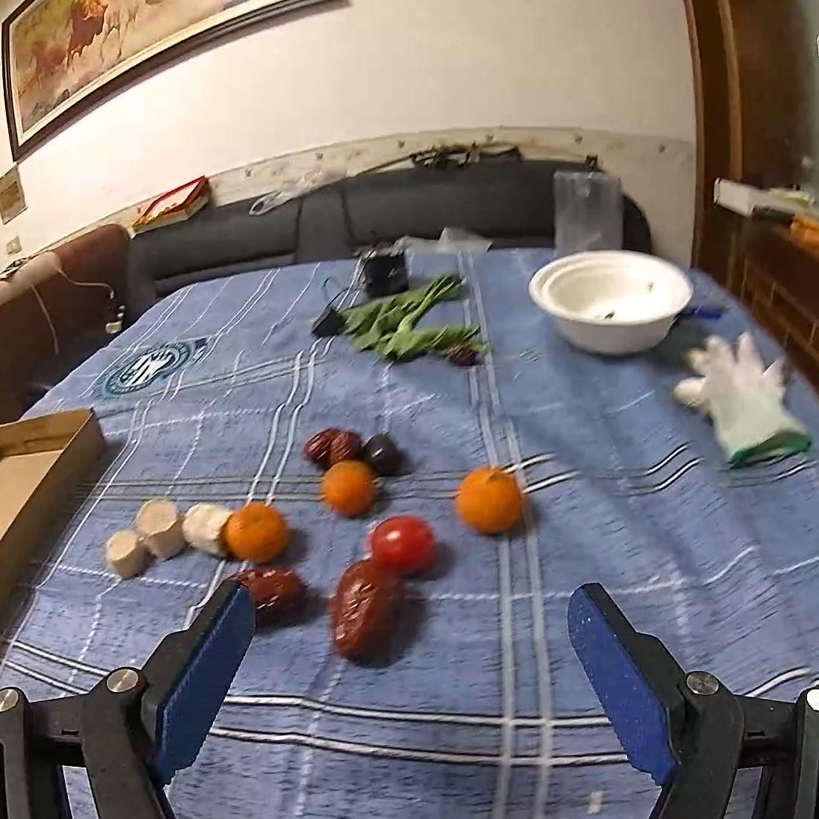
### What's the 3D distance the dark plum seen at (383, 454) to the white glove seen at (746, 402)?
0.258 metres

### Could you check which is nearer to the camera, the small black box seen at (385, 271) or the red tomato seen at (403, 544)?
the red tomato

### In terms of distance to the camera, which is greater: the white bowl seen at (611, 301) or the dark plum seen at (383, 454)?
the white bowl

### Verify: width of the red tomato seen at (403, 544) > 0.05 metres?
no

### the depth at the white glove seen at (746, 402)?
0.260 metres

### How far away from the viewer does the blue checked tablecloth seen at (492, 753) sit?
0.142 metres

